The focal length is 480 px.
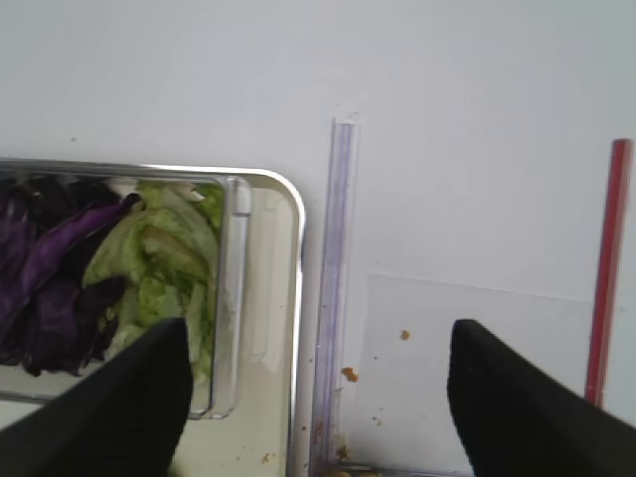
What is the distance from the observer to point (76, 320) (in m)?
0.300

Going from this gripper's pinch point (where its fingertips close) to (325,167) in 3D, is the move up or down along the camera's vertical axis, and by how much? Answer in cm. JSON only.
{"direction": "up", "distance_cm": 6.9}

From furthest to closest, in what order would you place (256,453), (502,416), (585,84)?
(256,453)
(585,84)
(502,416)

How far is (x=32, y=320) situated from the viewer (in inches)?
11.79

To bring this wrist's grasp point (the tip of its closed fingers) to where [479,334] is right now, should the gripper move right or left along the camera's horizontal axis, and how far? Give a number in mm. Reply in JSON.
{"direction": "right", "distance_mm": 35}

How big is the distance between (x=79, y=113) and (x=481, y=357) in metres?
0.309

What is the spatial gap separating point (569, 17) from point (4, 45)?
359mm

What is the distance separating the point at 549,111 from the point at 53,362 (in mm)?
339

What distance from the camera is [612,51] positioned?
29.1cm

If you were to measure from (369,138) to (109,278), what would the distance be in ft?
0.601

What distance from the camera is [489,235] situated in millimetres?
304

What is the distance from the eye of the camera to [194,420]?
32.3 centimetres

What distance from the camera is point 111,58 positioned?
316 millimetres

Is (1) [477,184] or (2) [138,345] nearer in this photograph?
(2) [138,345]

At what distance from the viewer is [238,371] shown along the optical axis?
0.322m

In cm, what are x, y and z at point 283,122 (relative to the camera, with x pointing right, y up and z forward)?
(-2.4, 6.5, 31.0)

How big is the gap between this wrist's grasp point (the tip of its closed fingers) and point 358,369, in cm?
20.8

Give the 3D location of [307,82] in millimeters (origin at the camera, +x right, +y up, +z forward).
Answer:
(-8, 89, 307)

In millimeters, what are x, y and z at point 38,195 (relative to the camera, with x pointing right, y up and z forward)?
(-181, 18, 313)

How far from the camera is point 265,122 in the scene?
0.311m

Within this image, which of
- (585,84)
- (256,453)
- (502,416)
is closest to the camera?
(502,416)

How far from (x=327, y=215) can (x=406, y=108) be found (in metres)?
0.083

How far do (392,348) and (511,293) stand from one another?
8.2 centimetres

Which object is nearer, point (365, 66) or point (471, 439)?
point (471, 439)

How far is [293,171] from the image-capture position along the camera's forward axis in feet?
1.022

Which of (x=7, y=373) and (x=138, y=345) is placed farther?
(x=7, y=373)

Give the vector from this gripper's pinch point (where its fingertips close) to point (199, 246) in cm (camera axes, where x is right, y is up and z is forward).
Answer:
(-7.3, 1.9, 17.4)
